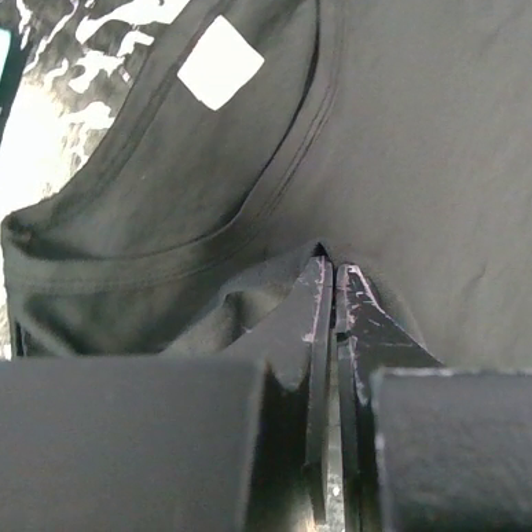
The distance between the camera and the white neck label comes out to 23.3 cm.
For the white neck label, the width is 3.3 cm.
